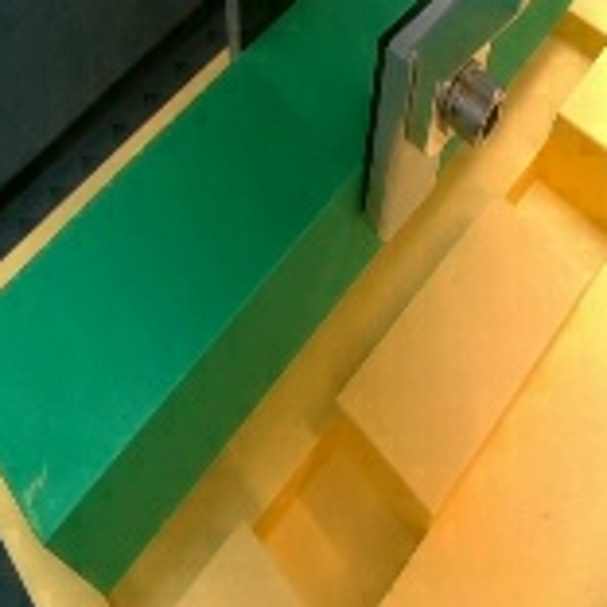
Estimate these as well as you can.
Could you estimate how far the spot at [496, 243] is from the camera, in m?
0.177 m

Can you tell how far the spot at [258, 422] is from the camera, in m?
0.173 m

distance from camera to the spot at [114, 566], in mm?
121 mm

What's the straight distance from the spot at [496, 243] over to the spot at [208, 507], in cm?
9.8 cm

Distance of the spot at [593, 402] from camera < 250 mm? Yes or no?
yes

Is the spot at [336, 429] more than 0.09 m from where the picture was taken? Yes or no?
yes

